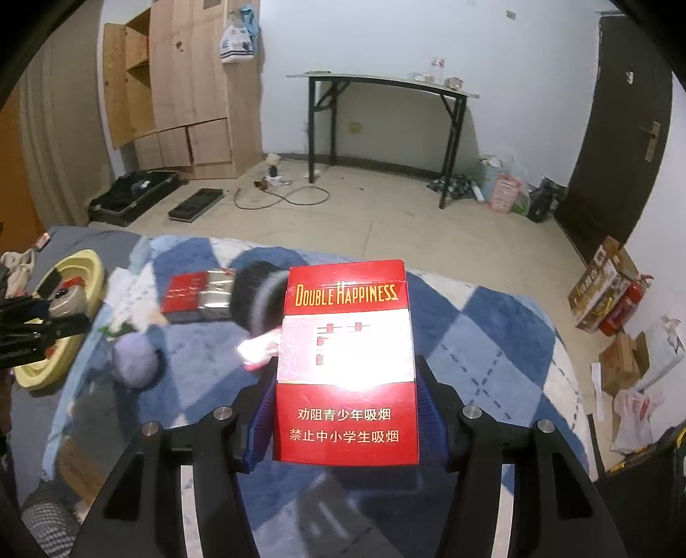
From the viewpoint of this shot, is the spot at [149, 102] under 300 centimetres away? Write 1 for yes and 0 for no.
1
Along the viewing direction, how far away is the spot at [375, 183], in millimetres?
Roughly 1762 millimetres from the viewpoint.
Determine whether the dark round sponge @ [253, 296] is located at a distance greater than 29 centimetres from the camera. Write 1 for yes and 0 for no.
0
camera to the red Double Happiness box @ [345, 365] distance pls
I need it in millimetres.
Its depth is about 100 millimetres.
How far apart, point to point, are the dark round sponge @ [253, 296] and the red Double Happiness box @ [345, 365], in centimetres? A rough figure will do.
Best guess: 14 centimetres.
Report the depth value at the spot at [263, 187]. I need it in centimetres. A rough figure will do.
168 centimetres or so.
